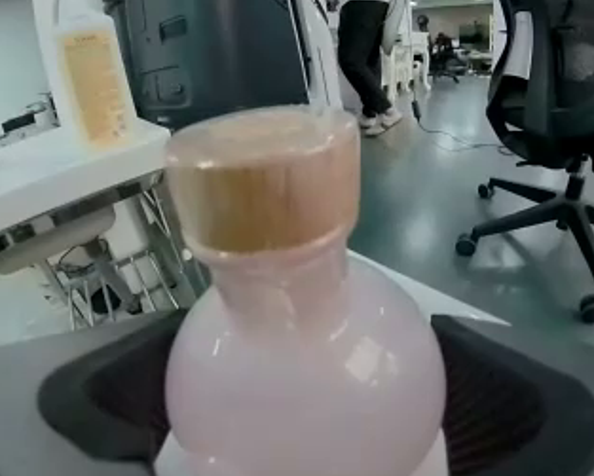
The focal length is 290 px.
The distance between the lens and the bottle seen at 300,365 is 6.5cm.
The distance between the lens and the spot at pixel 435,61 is 394.4cm.
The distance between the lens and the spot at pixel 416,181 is 119.3cm.
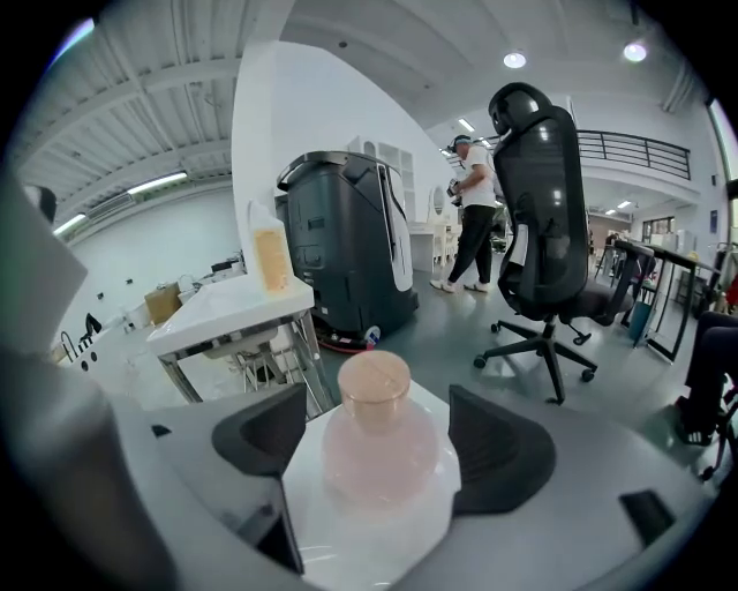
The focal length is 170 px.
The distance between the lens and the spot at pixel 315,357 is 54.8cm.
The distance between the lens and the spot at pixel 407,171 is 222.2cm.
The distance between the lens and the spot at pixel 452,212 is 333.7cm.
